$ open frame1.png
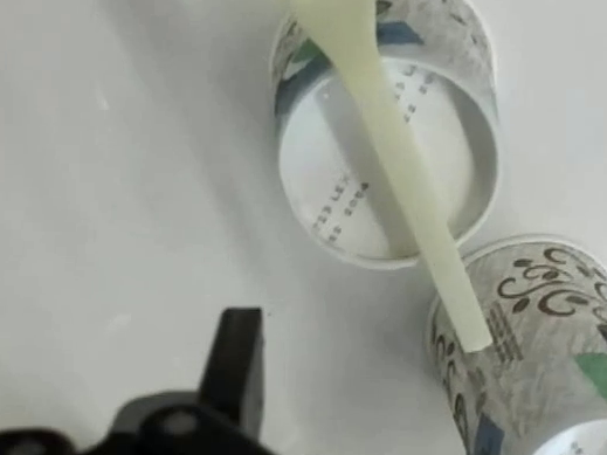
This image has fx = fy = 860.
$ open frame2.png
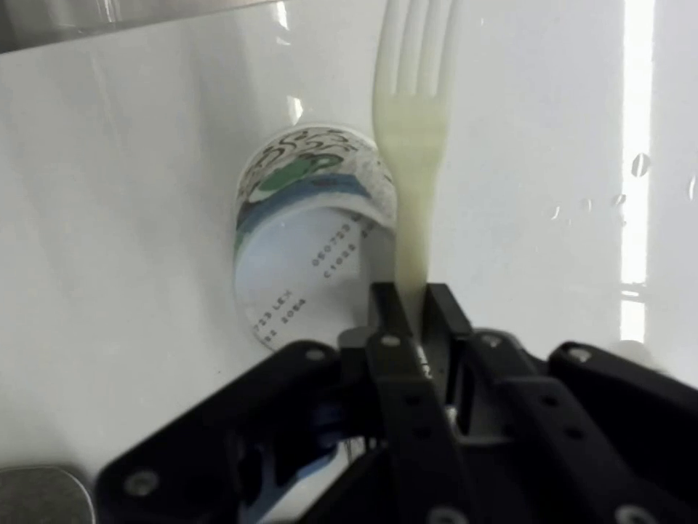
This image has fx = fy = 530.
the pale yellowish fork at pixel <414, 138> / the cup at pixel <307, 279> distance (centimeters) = 5.5
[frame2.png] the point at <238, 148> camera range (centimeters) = 26.5
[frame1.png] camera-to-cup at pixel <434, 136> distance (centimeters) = 22.8
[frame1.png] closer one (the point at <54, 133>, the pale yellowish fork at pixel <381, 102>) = pale yellowish fork at pixel <381, 102>
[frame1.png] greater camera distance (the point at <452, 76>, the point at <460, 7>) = point at <460, 7>
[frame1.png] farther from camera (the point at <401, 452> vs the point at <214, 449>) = point at <401, 452>
